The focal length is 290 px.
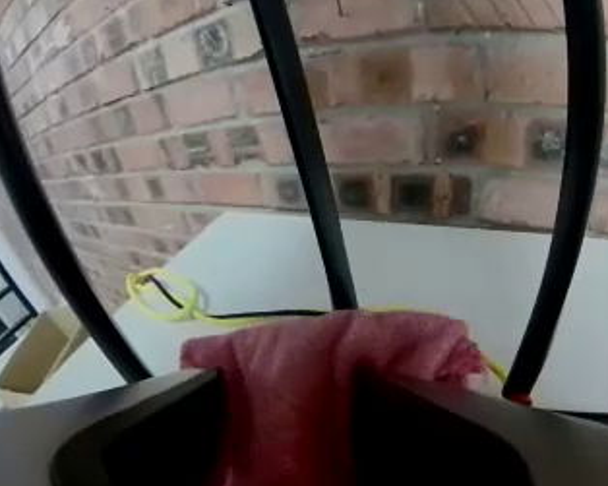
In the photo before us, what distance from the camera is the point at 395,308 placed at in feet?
0.74

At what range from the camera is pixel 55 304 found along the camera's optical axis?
1171 mm

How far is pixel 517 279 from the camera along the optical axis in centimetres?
22.2

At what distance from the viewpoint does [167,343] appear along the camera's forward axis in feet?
0.75

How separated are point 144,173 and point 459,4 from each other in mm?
499

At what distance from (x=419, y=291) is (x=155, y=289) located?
25.4cm

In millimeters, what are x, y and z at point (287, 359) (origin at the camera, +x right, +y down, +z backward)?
(-6, 40, -99)

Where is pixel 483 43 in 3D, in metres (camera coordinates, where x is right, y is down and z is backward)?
(0.152, -0.165, -0.194)

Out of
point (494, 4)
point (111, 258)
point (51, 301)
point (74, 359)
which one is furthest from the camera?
point (51, 301)

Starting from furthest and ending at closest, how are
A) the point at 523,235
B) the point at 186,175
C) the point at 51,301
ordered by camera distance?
1. the point at 51,301
2. the point at 186,175
3. the point at 523,235

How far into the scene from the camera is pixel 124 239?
62.7 cm

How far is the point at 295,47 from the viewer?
0.266ft

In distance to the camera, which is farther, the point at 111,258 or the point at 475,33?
the point at 111,258

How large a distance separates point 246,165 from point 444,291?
27.3 centimetres

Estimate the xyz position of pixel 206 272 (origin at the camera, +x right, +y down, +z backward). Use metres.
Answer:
(-0.104, 0.032, -0.303)

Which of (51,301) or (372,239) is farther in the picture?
(51,301)

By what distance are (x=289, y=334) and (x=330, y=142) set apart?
0.812ft

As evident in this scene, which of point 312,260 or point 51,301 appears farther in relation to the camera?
point 51,301

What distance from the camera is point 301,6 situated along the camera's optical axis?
0.754 ft

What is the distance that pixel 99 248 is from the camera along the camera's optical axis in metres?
0.73

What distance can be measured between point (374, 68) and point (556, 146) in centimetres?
18.4

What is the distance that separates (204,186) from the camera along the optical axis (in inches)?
16.50

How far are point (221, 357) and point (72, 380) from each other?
20.6 centimetres
